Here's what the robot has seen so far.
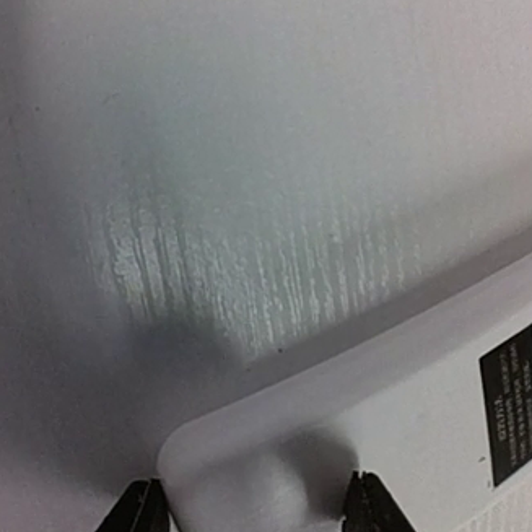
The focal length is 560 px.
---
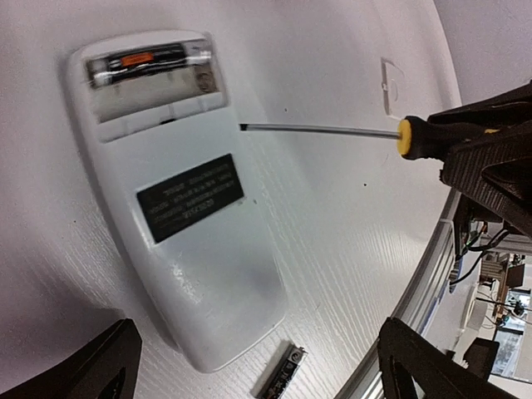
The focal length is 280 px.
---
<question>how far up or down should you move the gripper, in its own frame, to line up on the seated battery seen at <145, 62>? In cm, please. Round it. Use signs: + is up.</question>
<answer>9</answer>
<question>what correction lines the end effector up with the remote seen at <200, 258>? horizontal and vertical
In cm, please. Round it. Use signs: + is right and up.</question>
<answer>[-2, 3]</answer>
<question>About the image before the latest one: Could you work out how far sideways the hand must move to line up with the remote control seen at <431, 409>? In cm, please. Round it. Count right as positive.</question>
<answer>3</answer>
